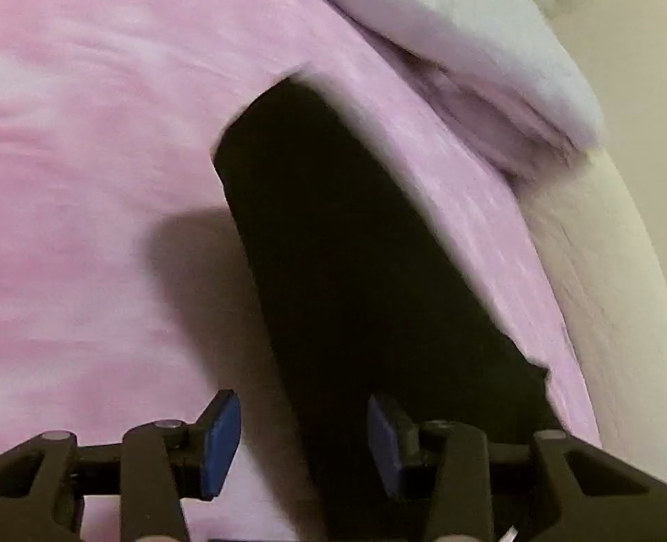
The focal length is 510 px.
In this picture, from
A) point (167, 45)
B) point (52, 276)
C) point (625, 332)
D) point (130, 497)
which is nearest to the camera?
point (130, 497)

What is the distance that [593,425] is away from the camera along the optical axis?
902 mm

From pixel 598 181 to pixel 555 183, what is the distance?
0.114m

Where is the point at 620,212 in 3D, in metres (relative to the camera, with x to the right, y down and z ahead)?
(0.695, -0.146, 1.092)

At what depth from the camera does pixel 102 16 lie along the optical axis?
0.921 ft

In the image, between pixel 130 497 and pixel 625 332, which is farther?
pixel 625 332

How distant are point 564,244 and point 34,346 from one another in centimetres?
114.1

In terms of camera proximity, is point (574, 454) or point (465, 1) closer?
point (574, 454)

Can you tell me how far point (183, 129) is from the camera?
0.984 ft

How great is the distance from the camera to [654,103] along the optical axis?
4.048 ft

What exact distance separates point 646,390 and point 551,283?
0.327 metres

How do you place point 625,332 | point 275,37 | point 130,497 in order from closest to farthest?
point 130,497, point 275,37, point 625,332

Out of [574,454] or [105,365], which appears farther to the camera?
[105,365]

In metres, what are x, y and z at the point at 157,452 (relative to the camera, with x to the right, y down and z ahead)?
(-0.033, 0.034, 0.087)

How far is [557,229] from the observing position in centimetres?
112.0

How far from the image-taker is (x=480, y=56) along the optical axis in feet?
2.781

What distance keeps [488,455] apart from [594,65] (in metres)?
1.688

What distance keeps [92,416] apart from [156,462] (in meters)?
0.107

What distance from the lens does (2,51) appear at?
0.201 metres

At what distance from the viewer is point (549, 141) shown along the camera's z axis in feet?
3.678

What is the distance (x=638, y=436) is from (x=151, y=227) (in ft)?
3.332

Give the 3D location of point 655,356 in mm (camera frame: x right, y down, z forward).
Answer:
(691, 176, 925)

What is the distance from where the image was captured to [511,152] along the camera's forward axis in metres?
1.139
